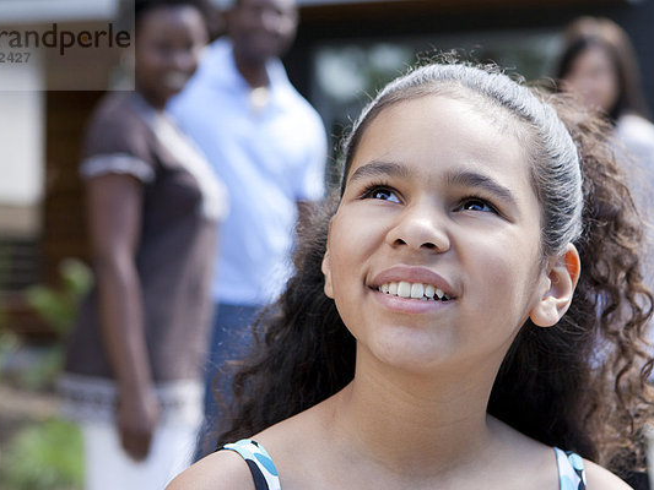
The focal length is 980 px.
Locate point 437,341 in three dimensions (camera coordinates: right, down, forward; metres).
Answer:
(0.18, 0.15, 1.57)

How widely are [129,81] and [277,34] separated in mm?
611

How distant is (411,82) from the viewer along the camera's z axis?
1830mm

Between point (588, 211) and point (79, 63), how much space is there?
7170 millimetres

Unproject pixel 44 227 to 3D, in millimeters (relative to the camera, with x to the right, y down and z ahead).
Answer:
(-3052, -192, 10573)

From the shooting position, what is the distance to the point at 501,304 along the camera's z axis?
162 centimetres

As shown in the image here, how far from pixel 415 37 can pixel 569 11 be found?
1392 millimetres

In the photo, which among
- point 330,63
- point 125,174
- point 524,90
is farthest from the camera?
point 330,63

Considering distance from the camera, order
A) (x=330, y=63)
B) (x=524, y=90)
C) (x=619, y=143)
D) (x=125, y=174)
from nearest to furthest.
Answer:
(x=524, y=90) → (x=619, y=143) → (x=125, y=174) → (x=330, y=63)

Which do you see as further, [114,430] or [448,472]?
[114,430]

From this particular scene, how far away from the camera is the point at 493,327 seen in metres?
1.63

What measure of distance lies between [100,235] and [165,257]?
0.76 ft

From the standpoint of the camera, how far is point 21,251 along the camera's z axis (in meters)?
10.6

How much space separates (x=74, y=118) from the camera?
34.4ft

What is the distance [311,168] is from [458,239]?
7.04 feet

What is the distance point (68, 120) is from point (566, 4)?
528cm

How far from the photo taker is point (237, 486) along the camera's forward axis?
163 centimetres

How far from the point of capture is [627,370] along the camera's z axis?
217 centimetres

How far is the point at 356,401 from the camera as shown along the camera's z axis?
1.79 m

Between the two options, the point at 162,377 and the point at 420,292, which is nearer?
the point at 420,292

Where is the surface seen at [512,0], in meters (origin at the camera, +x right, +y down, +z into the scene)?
(1.61, -2.12, 8.52)

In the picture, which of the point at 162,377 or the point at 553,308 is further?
the point at 162,377

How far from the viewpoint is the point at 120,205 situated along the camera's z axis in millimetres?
3207
